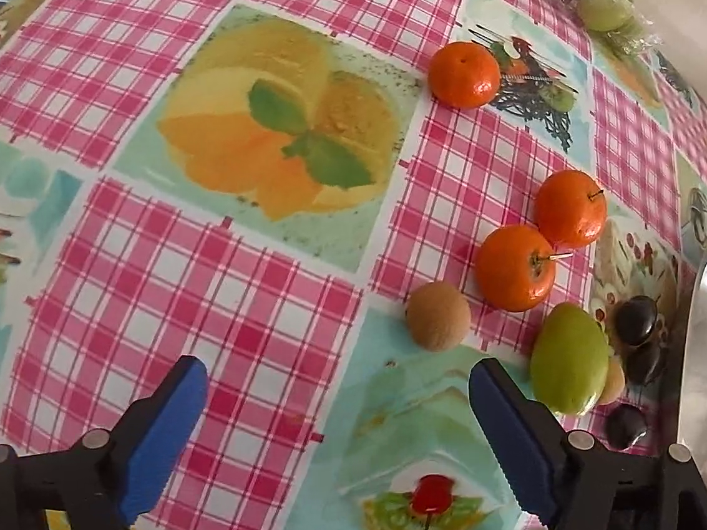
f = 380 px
### What's the camera depth reading for the small round brown fruit located at (x=438, y=315)?
137 millimetres

### Width across the small round brown fruit located at (x=438, y=315), please.
25 millimetres

### Find the distance between the small round brown fruit located at (x=438, y=315) and the green apple located at (x=570, y=356).
65 millimetres

